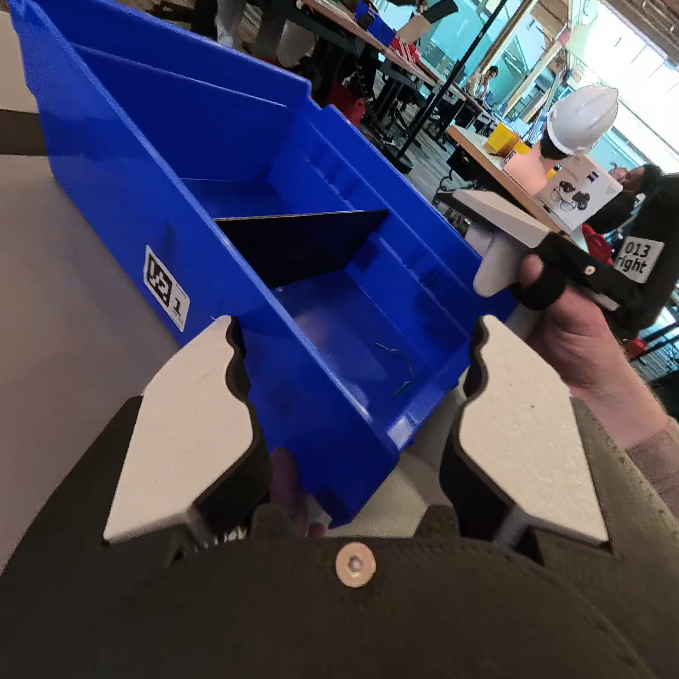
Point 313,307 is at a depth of 27.4 centimetres.
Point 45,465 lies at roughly 14.3 centimetres from the camera.
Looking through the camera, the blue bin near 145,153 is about 13.5 centimetres away.
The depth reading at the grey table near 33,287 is 18.1 centimetres.
